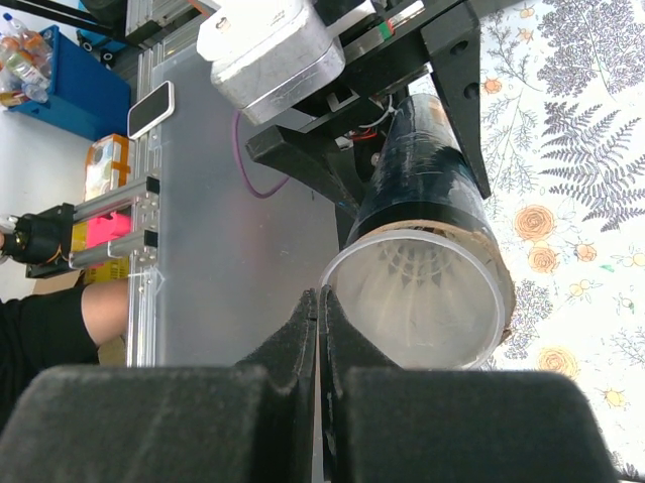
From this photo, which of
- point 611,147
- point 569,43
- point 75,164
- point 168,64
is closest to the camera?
point 611,147

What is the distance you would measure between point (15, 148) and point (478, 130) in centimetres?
230.0

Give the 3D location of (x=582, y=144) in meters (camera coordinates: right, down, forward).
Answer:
(0.274, -0.102, 0.414)

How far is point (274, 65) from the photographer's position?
0.129 meters

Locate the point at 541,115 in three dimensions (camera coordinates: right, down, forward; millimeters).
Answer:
(244, -141, 440)

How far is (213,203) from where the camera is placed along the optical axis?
69.0 centimetres

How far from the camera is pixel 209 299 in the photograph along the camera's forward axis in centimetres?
65.5

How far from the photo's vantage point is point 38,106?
1862 millimetres

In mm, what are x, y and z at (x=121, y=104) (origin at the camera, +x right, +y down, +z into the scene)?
(-1105, -754, 2173)

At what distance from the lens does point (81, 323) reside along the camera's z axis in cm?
91.4

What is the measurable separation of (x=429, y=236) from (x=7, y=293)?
2049 mm

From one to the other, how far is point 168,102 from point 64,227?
369mm

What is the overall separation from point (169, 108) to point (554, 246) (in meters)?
0.715

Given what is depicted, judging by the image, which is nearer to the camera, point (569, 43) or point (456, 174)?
point (456, 174)

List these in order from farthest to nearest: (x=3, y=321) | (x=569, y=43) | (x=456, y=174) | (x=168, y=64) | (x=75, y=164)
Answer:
(x=75, y=164), (x=3, y=321), (x=168, y=64), (x=569, y=43), (x=456, y=174)

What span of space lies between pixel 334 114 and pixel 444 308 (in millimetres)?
130

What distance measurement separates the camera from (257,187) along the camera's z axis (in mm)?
641

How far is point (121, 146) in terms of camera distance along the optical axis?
2.109 meters

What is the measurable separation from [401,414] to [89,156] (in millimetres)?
2552

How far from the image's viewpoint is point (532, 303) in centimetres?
41.2

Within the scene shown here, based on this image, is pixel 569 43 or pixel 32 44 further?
pixel 32 44

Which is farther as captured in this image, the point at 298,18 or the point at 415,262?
the point at 415,262

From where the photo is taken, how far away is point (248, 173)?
0.657 meters
